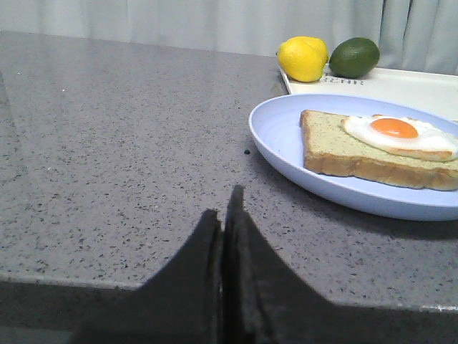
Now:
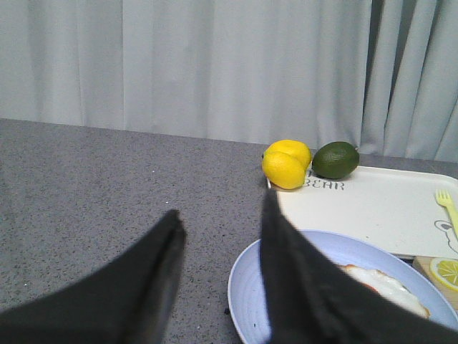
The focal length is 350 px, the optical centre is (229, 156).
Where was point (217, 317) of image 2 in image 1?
[237, 155]
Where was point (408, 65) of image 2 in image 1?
out of view
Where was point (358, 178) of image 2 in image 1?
[376, 79]
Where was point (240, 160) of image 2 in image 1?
[252, 65]
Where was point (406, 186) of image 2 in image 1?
[428, 86]
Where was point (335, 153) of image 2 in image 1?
[355, 47]
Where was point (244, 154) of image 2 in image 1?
[256, 62]
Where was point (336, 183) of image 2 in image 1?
[355, 81]
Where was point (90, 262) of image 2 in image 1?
[100, 117]
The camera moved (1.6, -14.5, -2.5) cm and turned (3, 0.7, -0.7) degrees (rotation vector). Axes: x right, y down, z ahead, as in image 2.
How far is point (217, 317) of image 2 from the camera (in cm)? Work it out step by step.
Same point in image 1: (237, 155)
Lens distortion: small
With the camera's turn undone = (237, 155) rotated by (-3, -0.7, 0.7) degrees = (233, 173)
Disparity in y = 173 - 317 = -144 px
Pixels from centre = 173 - 156 = 17 px
Depth = (focal length * move down - pixels from centre * move ahead) / disparity = (350 * (-14.5) - 17 * (-2.5)) / (-144) = (-5075 - (-42.5)) / (-144) = -5032.5 / (-144) = 34.9 cm
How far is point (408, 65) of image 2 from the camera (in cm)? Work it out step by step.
Same point in image 1: out of view, so can't triangulate
Depth by eye ≈ 70.7 cm
